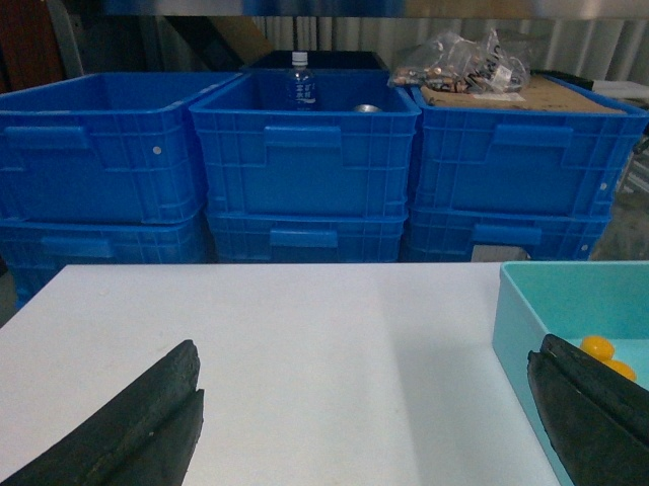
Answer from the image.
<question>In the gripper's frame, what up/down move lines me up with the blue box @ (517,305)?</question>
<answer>16.3 centimeters down</answer>
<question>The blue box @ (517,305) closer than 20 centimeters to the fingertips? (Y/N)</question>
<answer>N</answer>
